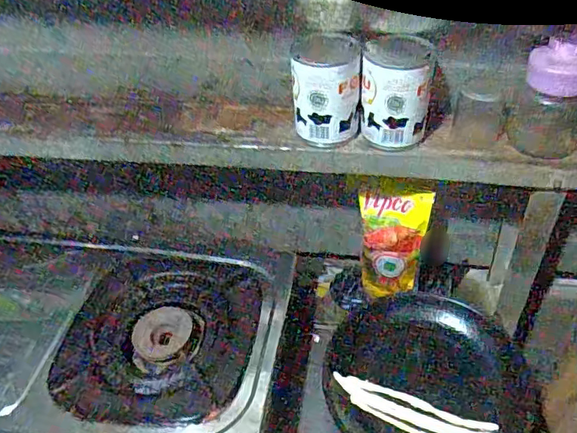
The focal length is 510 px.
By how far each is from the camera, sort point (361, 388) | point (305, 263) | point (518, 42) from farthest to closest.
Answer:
point (305, 263) > point (361, 388) > point (518, 42)

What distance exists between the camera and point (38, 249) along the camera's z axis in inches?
28.78

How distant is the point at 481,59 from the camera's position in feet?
1.712

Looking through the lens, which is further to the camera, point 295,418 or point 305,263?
point 305,263

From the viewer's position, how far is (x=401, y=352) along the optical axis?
66.1 centimetres

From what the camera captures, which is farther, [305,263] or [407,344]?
[305,263]

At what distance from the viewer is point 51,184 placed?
2.395 ft

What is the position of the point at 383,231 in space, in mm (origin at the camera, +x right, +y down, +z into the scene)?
(125, 19, 656)

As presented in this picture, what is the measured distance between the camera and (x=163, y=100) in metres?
0.642

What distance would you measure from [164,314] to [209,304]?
55 mm

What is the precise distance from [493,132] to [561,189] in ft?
0.318

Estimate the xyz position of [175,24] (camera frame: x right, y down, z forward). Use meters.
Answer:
(-0.130, -0.221, 0.593)

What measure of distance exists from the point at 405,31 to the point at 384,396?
0.434 metres

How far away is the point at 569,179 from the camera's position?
0.527 metres

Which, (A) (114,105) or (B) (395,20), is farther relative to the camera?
(A) (114,105)

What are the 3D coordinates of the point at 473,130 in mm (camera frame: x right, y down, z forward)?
(206, -96, 552)

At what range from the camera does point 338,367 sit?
64.9 cm

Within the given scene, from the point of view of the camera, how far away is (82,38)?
61.9cm

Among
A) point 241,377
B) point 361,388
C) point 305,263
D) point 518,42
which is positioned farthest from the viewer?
point 305,263

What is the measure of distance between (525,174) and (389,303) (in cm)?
26.1

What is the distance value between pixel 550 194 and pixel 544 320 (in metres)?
0.180

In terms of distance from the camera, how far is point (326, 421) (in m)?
0.600

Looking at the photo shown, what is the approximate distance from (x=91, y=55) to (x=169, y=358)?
0.374 meters
